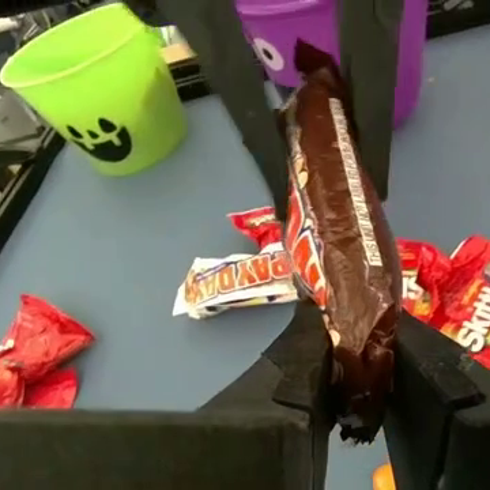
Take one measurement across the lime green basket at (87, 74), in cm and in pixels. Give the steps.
Real size ≈ 17.1 cm
Opposite edges: (50, 30), (176, 144)
Size in the image = √((176 - 50)² + (144 - 30)²) = 170 px
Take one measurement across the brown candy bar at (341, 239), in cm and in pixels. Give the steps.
Real size ≈ 2.1 cm
Opposite edges: (290, 255), (386, 226)
Size in the image = √((386 - 290)² + (255 - 226)²) = 100 px
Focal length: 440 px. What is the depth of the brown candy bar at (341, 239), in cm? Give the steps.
Depth = focal length × real size / size in the image = 440 × 2.1 / 100 = 9.2 cm
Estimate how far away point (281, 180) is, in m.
0.109
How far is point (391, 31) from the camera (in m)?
0.101
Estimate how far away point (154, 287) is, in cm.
33.2
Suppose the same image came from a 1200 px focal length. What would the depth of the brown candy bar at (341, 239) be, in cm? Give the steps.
Depth = focal length × real size / size in the image = 1200 × 2.1 / 100 = 25.2 cm
